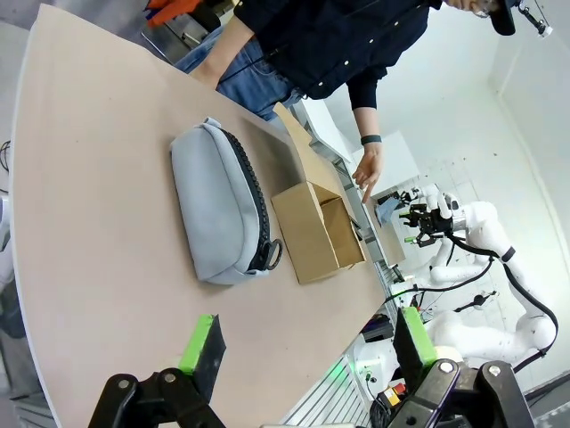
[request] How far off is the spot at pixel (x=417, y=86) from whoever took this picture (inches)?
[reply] 109.3 in.
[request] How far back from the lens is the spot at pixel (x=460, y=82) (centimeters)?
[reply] 287.3 cm.
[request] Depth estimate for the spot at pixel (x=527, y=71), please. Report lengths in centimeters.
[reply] 212.7 cm.
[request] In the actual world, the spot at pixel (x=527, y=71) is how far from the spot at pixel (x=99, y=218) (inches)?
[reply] 130.4 in.
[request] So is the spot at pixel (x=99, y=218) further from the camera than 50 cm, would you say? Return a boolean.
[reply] False
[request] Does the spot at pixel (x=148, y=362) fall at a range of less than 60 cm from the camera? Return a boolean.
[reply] True
